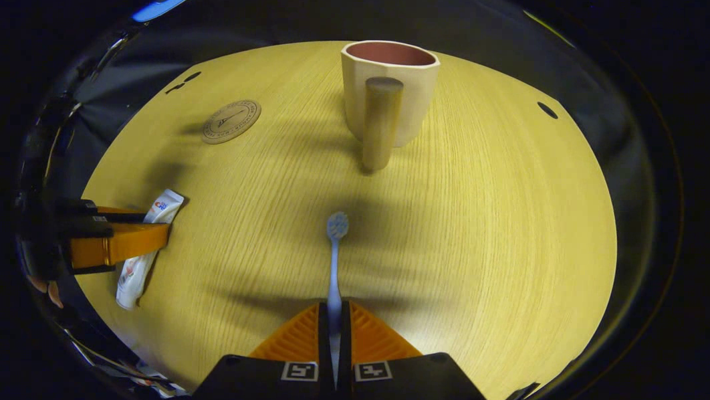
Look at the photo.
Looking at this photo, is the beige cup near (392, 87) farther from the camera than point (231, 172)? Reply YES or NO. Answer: NO
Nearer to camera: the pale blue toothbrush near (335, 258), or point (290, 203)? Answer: The pale blue toothbrush near (335, 258)
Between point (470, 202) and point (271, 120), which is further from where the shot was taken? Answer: Point (271, 120)
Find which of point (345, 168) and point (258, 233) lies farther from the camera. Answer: Point (345, 168)
